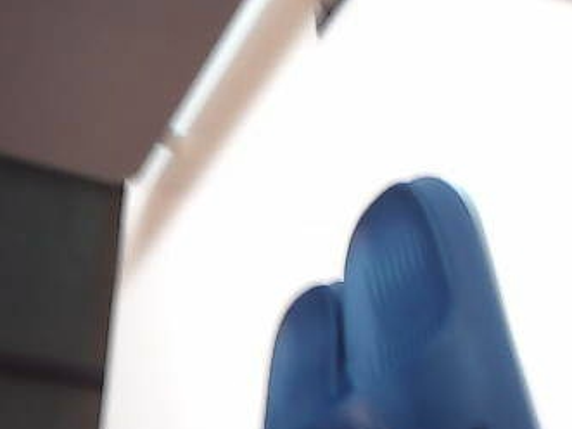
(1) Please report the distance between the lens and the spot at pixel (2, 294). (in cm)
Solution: Around 307.6 centimeters.
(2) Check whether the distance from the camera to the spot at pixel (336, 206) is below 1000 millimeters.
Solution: Yes.
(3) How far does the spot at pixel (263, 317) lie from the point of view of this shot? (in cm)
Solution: Around 59.5 centimeters.
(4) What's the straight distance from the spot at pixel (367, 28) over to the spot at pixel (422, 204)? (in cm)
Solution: Around 22.4 centimeters.
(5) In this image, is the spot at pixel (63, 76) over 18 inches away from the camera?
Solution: Yes.
